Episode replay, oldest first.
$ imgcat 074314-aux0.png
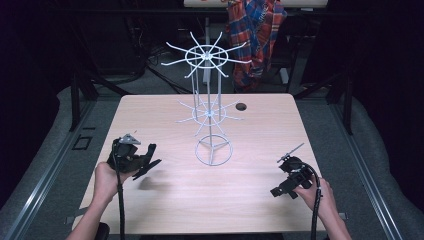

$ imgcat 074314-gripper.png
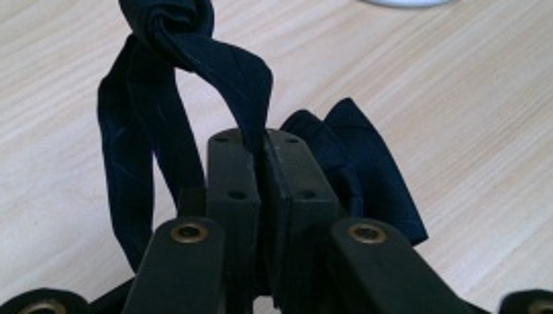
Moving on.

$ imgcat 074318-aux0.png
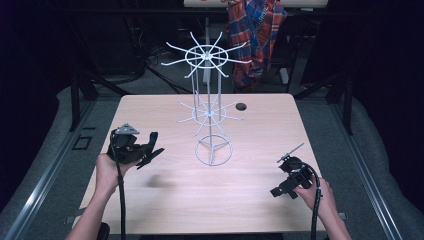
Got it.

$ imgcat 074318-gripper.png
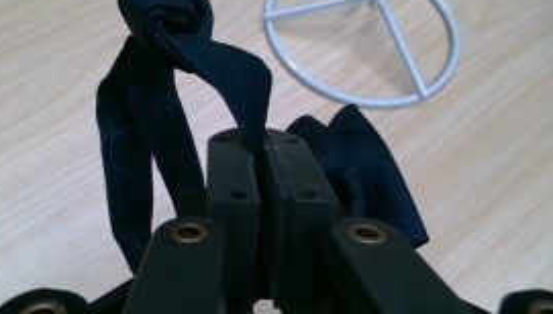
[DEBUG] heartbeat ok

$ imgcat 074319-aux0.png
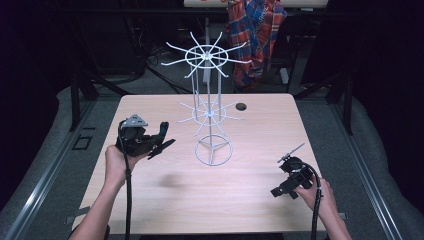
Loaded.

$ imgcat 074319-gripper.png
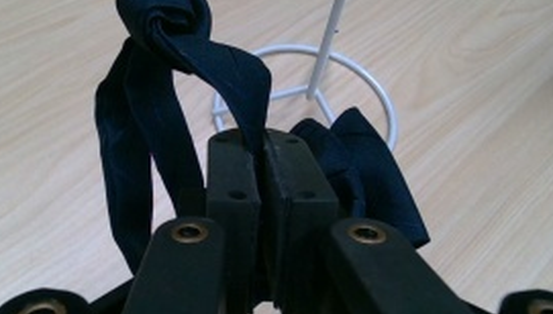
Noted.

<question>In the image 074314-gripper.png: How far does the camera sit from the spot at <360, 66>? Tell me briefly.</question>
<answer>Roughly 0.245m from the viewpoint.</answer>
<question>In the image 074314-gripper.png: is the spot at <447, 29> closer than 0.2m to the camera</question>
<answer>nope</answer>
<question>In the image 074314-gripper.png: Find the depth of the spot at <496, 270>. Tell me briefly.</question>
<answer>Roughly 0.218m.</answer>
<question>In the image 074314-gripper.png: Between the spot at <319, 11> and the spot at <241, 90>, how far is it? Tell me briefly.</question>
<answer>I'd say 0.160m.</answer>
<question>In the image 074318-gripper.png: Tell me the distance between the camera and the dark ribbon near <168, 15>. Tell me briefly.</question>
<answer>Approximately 0.102m.</answer>
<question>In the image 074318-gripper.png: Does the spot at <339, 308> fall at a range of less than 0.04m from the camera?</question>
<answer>nope</answer>
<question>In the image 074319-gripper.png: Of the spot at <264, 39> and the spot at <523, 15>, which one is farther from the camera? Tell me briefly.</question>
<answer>Farther: the spot at <523, 15></answer>
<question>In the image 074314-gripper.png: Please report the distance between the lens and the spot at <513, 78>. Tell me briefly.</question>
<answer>0.259m, roughly.</answer>
